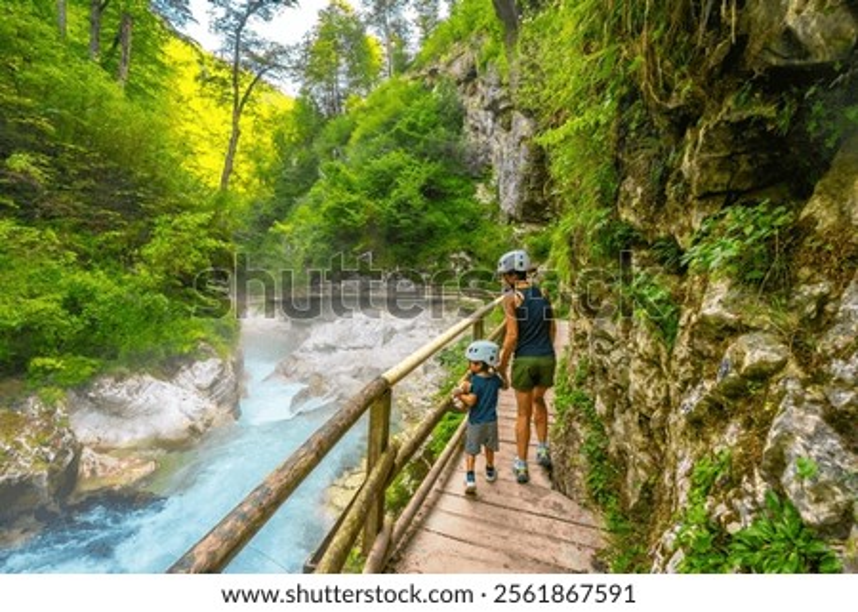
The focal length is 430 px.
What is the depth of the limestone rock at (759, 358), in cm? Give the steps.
Opposite edges: (723, 357), (788, 356)
True span ≈ 27.7 cm
Span in pixels = √((788 - 723)² + (357 - 356)²) = 65 px
Depth = focal length · true span / span in pixels = 430 · 27.7 / 65 = 183.2 cm
